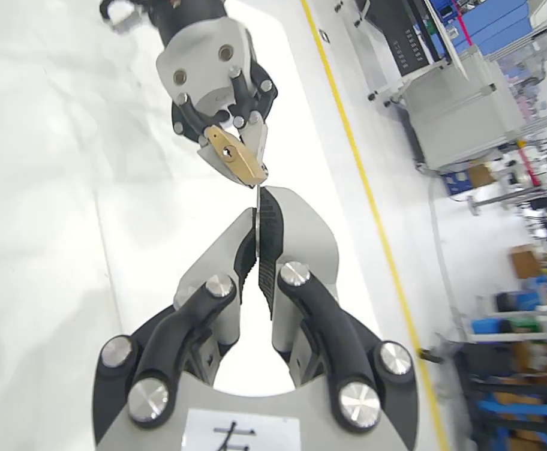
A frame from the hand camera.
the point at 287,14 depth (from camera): 231 cm
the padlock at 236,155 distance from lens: 19 cm
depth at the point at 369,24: 361 cm
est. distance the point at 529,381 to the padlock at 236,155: 293 cm
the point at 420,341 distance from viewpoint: 214 cm
